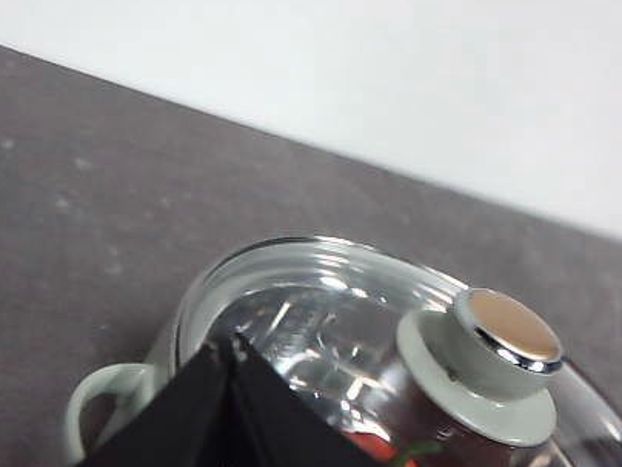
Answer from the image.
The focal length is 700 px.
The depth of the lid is 10.8 in.
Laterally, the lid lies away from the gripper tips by 3.3 in right.
